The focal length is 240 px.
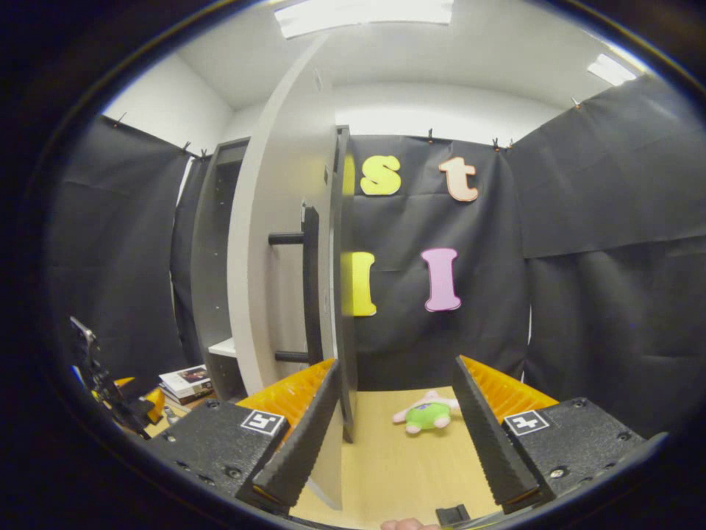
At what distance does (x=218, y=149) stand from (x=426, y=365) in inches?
48.63

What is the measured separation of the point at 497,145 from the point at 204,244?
4.703 ft

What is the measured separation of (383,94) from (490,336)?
172.3 centimetres

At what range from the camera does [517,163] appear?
0.88 metres

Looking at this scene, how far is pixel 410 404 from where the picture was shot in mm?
762

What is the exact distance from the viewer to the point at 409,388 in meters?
0.95

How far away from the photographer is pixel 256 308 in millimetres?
172

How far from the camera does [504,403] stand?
0.248 ft

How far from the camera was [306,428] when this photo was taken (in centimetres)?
7.5

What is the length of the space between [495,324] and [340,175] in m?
0.93

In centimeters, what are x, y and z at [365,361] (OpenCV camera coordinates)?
(4.1, 49.7, 99.5)

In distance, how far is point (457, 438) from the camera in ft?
1.59

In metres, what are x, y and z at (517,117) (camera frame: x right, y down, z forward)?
(0.983, -1.110, 0.962)

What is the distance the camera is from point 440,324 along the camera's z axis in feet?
3.09

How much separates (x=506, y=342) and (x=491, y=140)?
1240mm

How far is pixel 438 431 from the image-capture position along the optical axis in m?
0.55

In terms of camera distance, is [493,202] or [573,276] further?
[493,202]

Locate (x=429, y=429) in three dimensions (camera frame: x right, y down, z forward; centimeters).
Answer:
(21.7, 61.0, 56.7)

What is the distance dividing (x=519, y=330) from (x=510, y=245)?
46.0 cm

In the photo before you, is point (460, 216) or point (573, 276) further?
point (460, 216)
